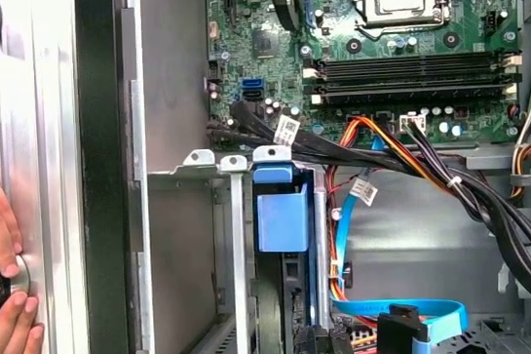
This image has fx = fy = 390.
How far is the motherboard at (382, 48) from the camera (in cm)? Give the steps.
Physical span ≈ 24.4 cm
Endpoints: (208, 48), (517, 48)
Apparent span = 517 - 208 = 309 px
Distance from the camera = focal length · physical span / apparent span = 390 · 24.4 / 309 = 30.8 cm
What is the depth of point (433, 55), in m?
0.30
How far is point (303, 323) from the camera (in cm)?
18.2
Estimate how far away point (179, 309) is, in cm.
25.1
